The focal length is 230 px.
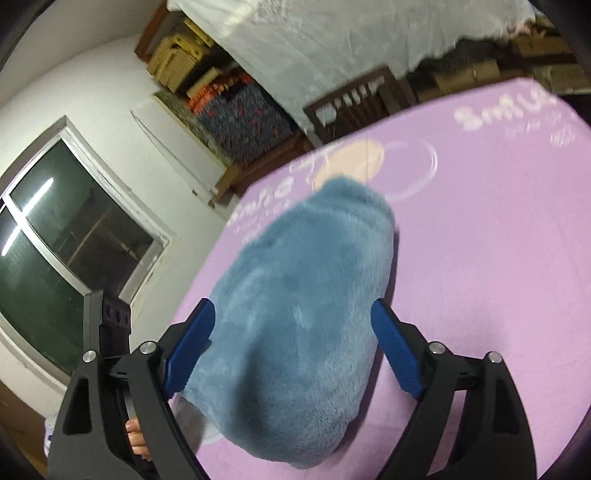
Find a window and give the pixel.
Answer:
(67,236)

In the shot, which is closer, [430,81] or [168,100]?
[430,81]

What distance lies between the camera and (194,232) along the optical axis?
1274mm

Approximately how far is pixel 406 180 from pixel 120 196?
4.475 feet

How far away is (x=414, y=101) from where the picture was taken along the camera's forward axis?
2.517 ft

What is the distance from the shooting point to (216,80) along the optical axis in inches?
45.37

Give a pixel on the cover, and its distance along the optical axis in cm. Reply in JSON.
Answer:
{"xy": [480, 259], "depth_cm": 15.6}

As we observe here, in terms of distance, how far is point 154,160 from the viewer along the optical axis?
1.10 meters

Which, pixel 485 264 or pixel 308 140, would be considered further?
pixel 308 140

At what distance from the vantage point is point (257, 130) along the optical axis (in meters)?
1.25

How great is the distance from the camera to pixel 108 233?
97.8cm

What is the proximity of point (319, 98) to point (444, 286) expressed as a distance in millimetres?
744

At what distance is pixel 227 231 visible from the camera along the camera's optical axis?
0.61 meters

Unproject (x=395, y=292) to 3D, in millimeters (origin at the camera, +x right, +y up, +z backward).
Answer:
(101, -49, -201)

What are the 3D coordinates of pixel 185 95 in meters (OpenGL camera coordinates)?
(-0.743, 1.019, -1.203)

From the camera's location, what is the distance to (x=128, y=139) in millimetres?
974

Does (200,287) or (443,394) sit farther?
(200,287)

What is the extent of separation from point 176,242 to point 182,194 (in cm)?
29.3

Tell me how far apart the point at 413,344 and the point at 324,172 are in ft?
1.40
